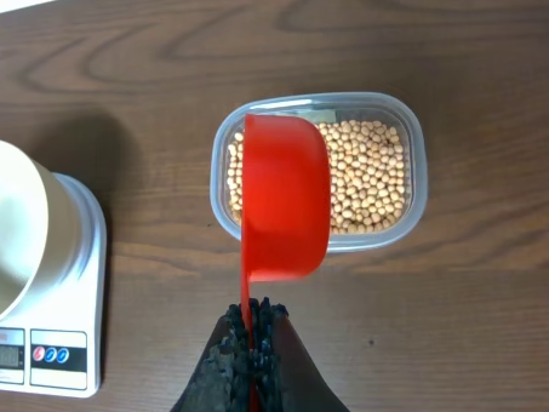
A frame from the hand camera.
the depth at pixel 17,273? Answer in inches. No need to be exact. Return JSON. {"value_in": 14}
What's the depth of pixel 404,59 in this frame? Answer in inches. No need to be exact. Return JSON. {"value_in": 15}
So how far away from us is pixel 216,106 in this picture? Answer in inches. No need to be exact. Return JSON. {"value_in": 16}
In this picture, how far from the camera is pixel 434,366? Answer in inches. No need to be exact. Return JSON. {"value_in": 13}
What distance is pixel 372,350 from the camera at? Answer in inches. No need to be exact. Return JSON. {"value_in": 13}
